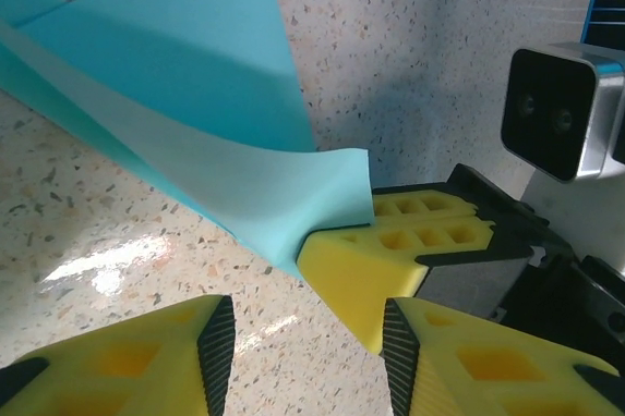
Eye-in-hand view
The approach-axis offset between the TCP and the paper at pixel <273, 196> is 4.1 cm.
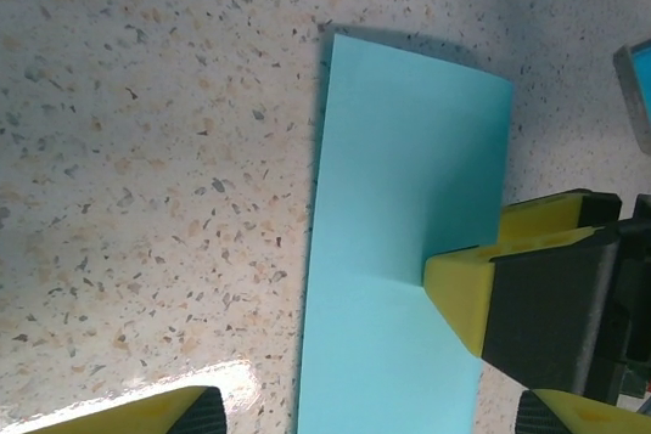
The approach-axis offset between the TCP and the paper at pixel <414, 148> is 11.9 cm.
